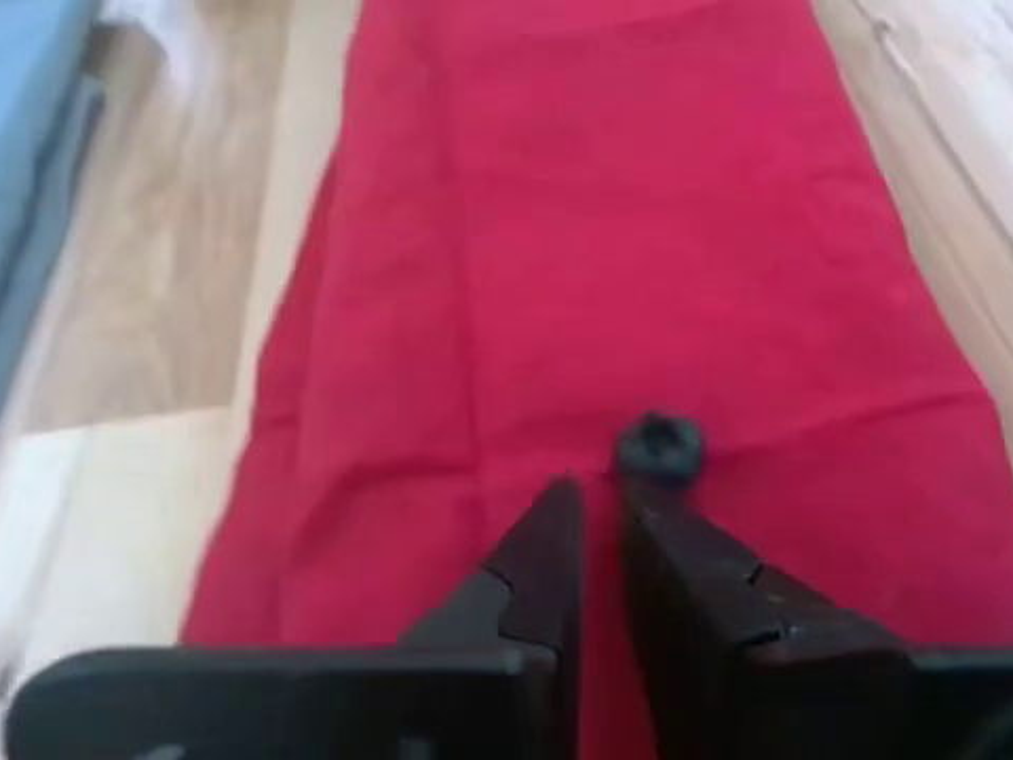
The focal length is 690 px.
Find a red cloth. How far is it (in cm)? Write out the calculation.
Location: (604, 250)
Edge pixels: (260, 380), (976, 380)
Size in pixels = 976 − 260 = 716 px
Physical size ≈ 13.6 cm
Depth = focal length × physical size ÷ size in pixels = 690 × 13.6 ÷ 716 = 13.1 cm
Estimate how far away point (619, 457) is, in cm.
11.6
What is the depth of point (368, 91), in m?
0.174
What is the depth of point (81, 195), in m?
0.178
